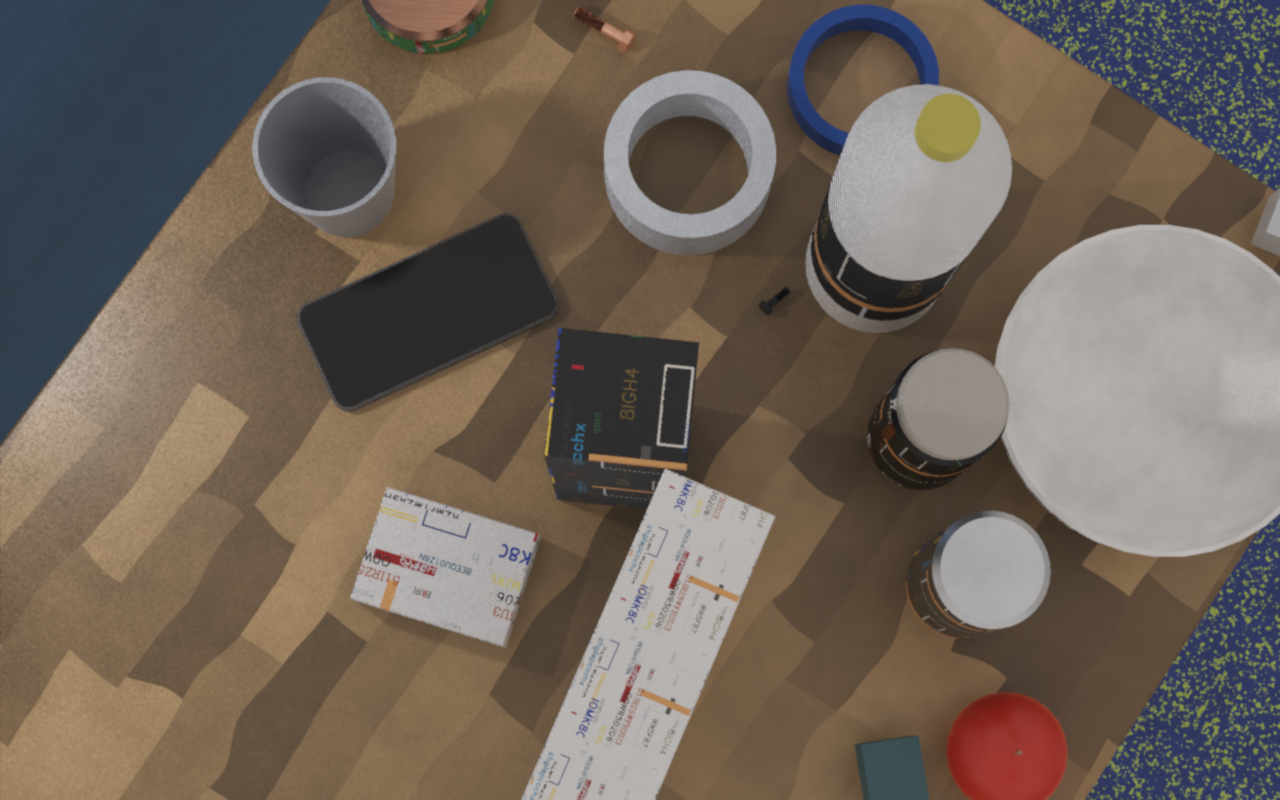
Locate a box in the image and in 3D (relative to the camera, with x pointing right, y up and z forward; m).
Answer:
[446, 567], at (-0.116, -0.100, 1.279)

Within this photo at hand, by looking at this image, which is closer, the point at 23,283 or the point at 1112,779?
the point at 23,283

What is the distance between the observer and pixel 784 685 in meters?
1.297

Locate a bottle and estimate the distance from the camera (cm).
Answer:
[906, 206], 108.0 cm

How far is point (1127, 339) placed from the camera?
4.353 feet

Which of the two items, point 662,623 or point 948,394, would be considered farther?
point 948,394

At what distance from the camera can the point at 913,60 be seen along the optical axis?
1356 millimetres

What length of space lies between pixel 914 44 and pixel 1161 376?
257 mm

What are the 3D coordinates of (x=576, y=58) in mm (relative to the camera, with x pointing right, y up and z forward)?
(-40, 217, 1358)

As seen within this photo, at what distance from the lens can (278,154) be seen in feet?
4.193

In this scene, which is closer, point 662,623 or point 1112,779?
point 662,623

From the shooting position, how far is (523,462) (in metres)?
1.317

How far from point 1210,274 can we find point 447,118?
0.482 meters

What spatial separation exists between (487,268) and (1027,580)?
1.267 feet

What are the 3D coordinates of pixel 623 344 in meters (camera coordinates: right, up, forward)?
(-0.009, 0.029, 1.112)

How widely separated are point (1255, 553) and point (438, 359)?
1.195 meters

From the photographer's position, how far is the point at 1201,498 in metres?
1.297

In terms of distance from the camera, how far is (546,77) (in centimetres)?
135.5

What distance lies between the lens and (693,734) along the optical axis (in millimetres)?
1292
